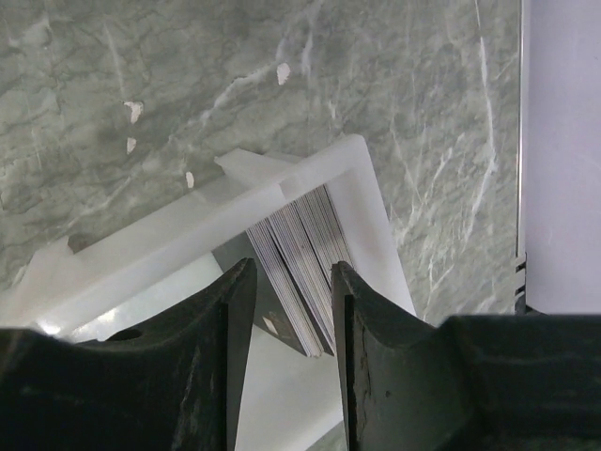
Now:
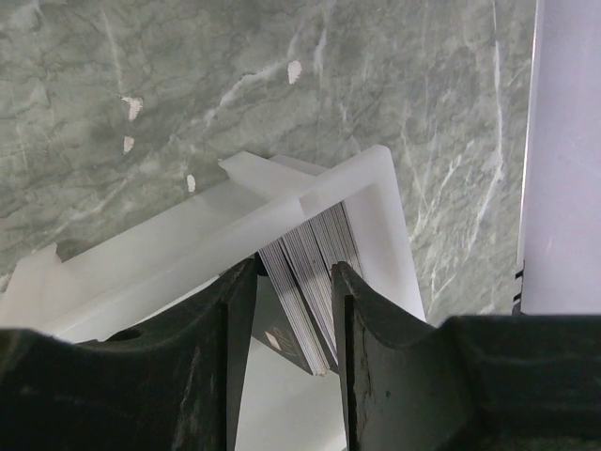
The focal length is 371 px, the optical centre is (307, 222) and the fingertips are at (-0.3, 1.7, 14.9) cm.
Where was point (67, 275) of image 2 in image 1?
[77, 264]
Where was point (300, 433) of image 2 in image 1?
[294, 413]
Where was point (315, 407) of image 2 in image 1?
[308, 388]
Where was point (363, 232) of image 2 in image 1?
[348, 217]
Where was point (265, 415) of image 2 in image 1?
[261, 397]
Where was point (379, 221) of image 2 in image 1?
[361, 205]
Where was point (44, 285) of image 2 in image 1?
[57, 271]
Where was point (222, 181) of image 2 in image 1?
[218, 177]
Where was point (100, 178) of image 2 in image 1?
[106, 176]
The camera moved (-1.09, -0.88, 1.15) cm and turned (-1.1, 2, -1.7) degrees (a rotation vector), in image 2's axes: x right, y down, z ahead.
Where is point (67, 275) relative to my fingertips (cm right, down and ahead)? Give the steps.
In image 1: (77, 264)
Lens distortion: small
With the camera's turn undone = (77, 264) rotated by (1.1, -2, 1.7) degrees = (58, 251)
Shift in y = 251 − 275 = -24 px
Pixels from centre = 251 − 222 = 29 px
Depth = (focal length × move down − pixels from centre × move ahead) / shift = (371 × (-0.88) − 29 × 1.15) / (-24) = (-326.48 − 33.35) / (-24) = -359.83 / (-24) = 15.0 cm
Right of the camera ≈ -9.9 cm
Down from the camera ≈ 2.2 cm
From the fingertips = (right, down, depth) − fingertips = (-9.9, 2.2, 15.0) − (-0.3, 1.7, 14.9) = (-9.6, 0.5, 0.1) cm
Between the fingers? no
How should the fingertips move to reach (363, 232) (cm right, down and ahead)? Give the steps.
In image 1: (348, 217)
Lens distortion: small
With the camera's turn undone = (348, 217) rotated by (1.1, -2, 1.7) degrees = (335, 211)
Shift in x = 335 − 363 = -28 px
Pixels from centre = 335 − 307 = 28 px
Depth = (focal length × move right − pixels from centre × move ahead) / shift = (371 × (-1.09) − 28 × 1.15) / (-28) = (-404.39 − 32.2) / (-28) = -436.59 / (-28) = 15.6 cm
Right of the camera = (x − centre x) × depth / focal length = (363 − 307) × 15.6 / 371 = 2.4 cm
Down from the camera = (y − centre y) × depth / focal length = (232 − 222) × 15.6 / 371 = 0.4 cm
From the fingertips = (right, down, depth) − fingertips = (2.4, 0.4, 15.6) − (-0.3, 1.7, 14.9) = (2.7, -1.3, 0.7) cm
Between the fingers? maybe
